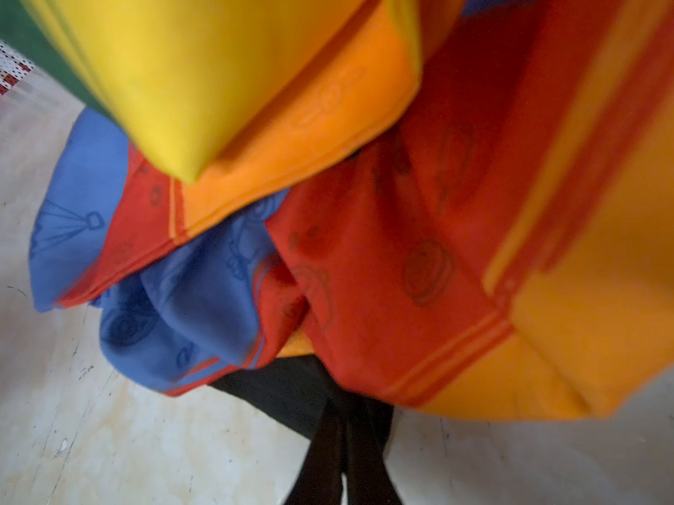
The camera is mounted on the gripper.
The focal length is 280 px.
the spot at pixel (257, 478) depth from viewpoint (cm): 13.7
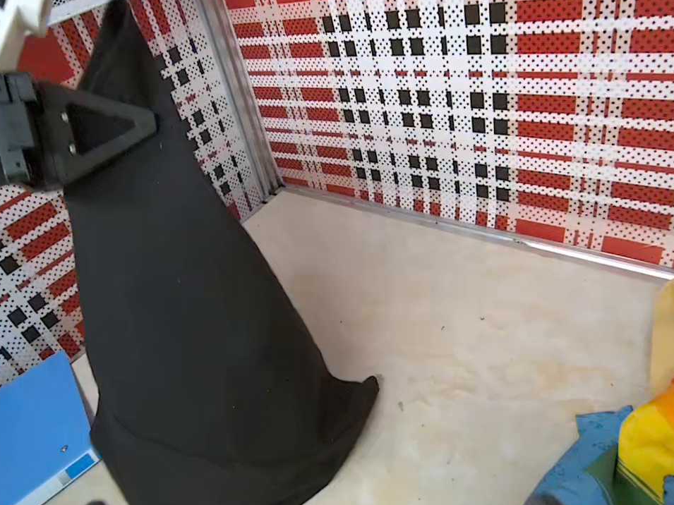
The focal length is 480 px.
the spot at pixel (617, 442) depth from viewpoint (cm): 39.3
